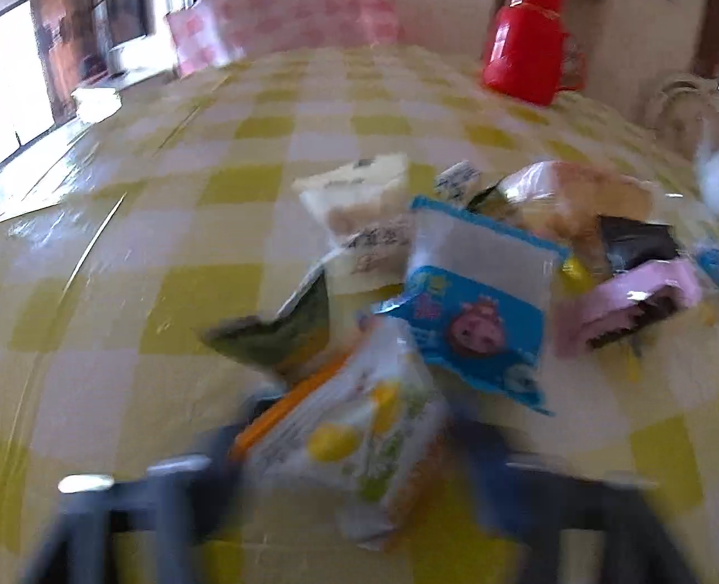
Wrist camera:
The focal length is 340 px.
How far does the camera sit from the white-yellow packet at column 362, row 435?
=> ~83 mm
Distance of pixel column 83, row 266 from the lens?
=> ~169 mm
camera to pixel column 579, row 364 distance pls
=> ~144 mm
